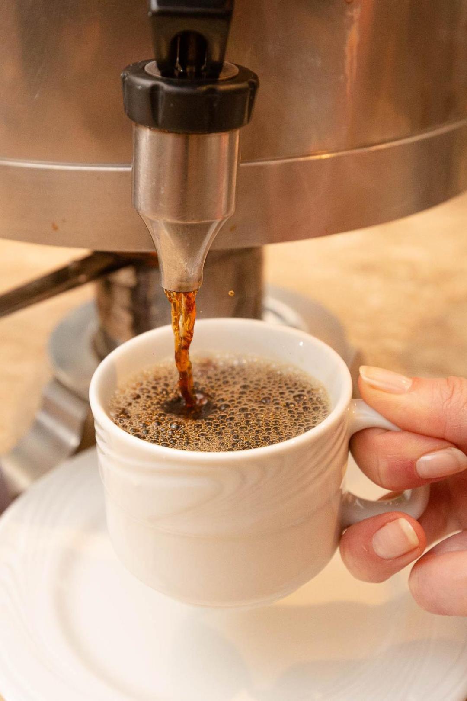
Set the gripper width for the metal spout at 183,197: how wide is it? 28 mm
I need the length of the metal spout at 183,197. 44 mm
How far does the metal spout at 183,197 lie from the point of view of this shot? 313 mm
